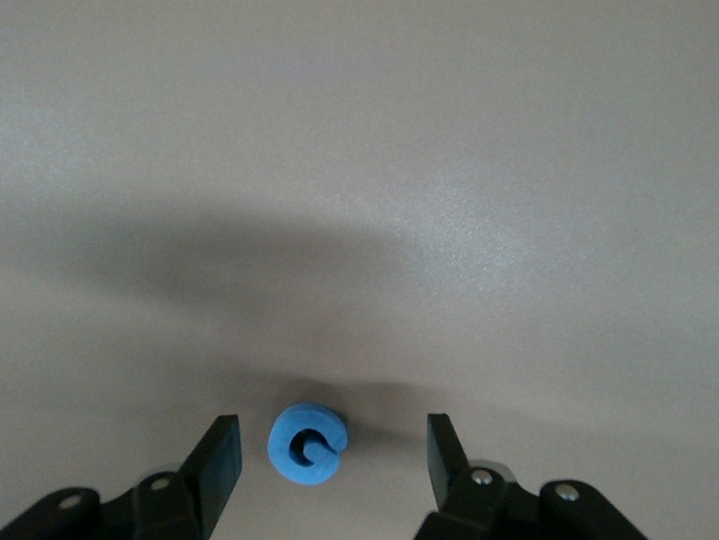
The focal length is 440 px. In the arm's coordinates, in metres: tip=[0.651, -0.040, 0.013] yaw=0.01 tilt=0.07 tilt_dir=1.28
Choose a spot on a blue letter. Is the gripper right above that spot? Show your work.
Blue letter: pixel (306, 444)
Spot straight below the gripper: (334, 417)
Offset right in the picture ≈ -0.012 m
Offset up in the picture ≈ -0.011 m
Picture right, in the arm's axes = (cos(yaw), sin(yaw)) = (cos(0.01), sin(0.01)) = (1.000, 0.010)
Picture up, in the arm's axes = (-sin(yaw), cos(yaw)) = (-0.010, 1.000)
Move = offset right * picture right + offset up * picture up = -0.012 * (1.000, 0.010) + (-0.011) * (-0.010, 1.000) = (-0.012, -0.011) m
Goal = tip + move = (0.651, -0.040) + (-0.012, -0.011) = (0.639, -0.051) m
Distance to move = sqrt((-0.012)^2 + (-0.011)^2) = 0.016 m
Lined up (within 0.02 m)? 0.016 < 0.02, so yes
